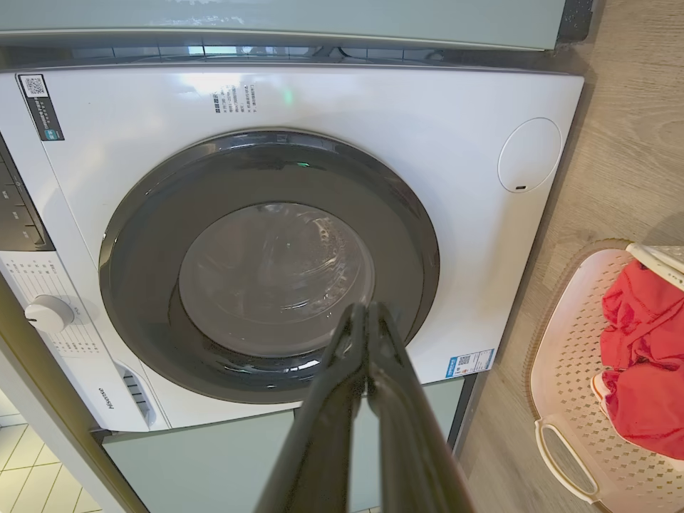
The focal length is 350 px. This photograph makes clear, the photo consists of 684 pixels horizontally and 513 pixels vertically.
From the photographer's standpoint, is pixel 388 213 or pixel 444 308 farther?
pixel 444 308

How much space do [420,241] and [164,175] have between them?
34.3cm

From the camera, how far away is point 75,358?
1.867 ft

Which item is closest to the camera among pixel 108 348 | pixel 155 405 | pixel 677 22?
pixel 677 22

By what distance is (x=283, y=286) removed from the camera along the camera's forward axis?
0.582 meters

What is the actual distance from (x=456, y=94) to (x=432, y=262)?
0.786ft

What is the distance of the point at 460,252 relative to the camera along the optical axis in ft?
1.913

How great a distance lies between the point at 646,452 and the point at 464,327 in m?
0.334

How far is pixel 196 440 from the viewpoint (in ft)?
2.375

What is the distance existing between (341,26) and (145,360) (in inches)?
21.27

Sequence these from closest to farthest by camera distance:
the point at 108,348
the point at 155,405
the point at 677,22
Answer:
the point at 677,22
the point at 108,348
the point at 155,405

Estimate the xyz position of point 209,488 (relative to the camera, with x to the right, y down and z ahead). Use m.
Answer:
(-0.310, 0.541, 0.826)

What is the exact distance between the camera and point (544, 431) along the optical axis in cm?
47.6

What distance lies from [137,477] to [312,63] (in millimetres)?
874

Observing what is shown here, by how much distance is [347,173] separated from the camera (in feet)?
1.446

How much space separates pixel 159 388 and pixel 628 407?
0.713 metres

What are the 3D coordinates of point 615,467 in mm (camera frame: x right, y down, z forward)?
(337, 262, 404)

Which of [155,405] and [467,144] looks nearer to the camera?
[467,144]

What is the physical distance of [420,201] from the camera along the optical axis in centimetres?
48.2

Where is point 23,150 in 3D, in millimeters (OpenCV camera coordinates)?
(-367, -122, 408)

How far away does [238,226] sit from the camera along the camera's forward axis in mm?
505

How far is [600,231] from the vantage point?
0.510 meters
